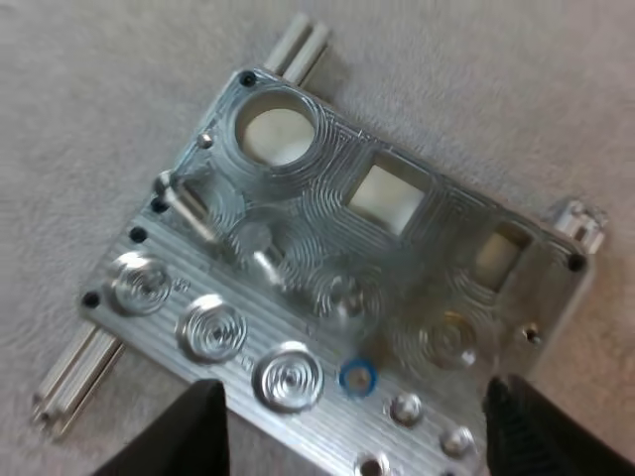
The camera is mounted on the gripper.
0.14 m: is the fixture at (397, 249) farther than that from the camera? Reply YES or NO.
YES
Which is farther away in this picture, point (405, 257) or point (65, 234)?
Point (65, 234)
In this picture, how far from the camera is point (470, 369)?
About 0.326 m
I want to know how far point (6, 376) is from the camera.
About 0.389 m
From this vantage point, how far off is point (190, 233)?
About 0.344 m
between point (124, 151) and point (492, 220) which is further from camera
Point (124, 151)
